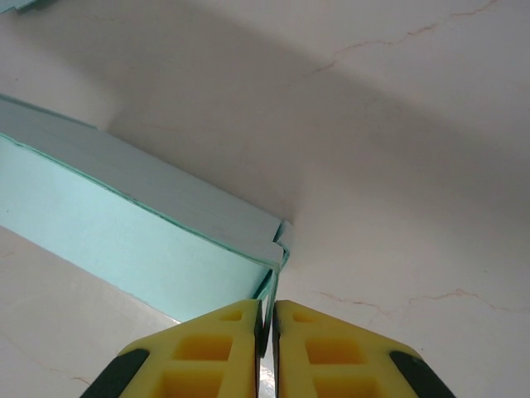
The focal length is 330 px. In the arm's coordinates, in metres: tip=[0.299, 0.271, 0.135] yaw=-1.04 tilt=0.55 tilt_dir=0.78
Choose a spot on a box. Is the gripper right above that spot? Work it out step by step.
Box: pixel (124, 224)
Where the gripper would land: (294, 262)
Offset right in the image ≈ -0.054 m
Offset up in the image ≈ 0.026 m
Image right, in the arm's axes = (cos(yaw), sin(yaw)) = (cos(-1.04), sin(-1.04)) = (0.506, -0.862)
Image up, in the arm's axes = (-sin(yaw), cos(yaw)) = (0.862, 0.506)
Move = offset right × image right + offset up × image up = -0.054 × (0.506, -0.862) + 0.026 × (0.862, 0.506) = (-0.005, 0.060) m
Goal = tip + move = (0.299, 0.271) + (-0.005, 0.060) = (0.294, 0.331) m
Length of the move = √((-0.005)² + 0.060²) = 0.060 m
Lined up (within 0.02 m)? 0.060 ≥ 0.02, so no
